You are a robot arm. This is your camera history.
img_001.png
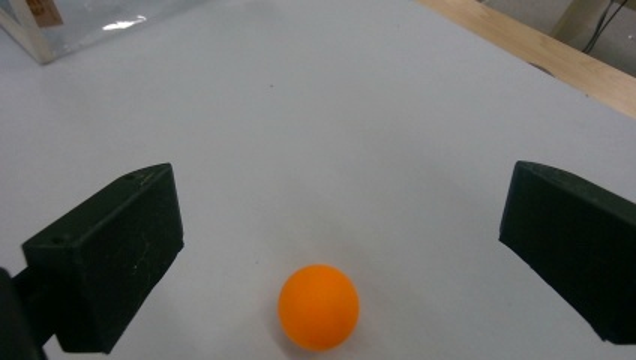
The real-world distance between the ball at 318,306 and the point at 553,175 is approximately 0.107 meters.
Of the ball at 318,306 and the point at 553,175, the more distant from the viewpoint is the ball at 318,306.
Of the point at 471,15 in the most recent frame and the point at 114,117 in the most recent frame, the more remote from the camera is the point at 471,15 in the most recent frame.
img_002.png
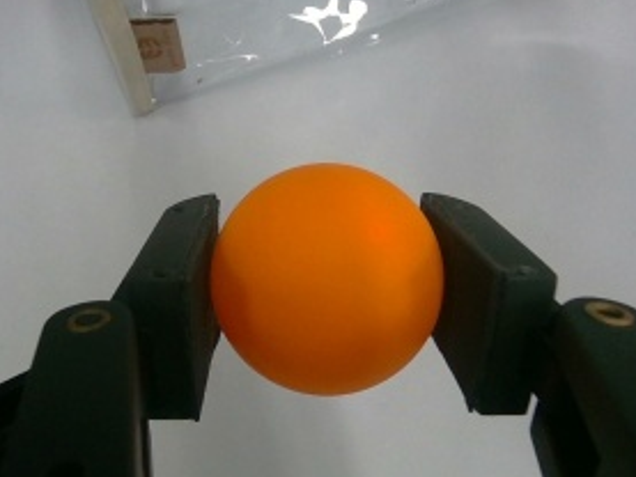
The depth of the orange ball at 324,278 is 0.084 meters.
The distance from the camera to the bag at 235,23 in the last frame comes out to 0.247 meters.
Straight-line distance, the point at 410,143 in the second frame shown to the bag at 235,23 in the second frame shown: 0.105 meters.
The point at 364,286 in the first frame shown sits 0.187 meters from the camera.
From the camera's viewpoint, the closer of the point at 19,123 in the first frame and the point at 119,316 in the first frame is the point at 119,316 in the first frame.
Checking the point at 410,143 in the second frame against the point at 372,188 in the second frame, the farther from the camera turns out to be the point at 410,143 in the second frame.
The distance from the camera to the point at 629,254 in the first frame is 0.061 meters.
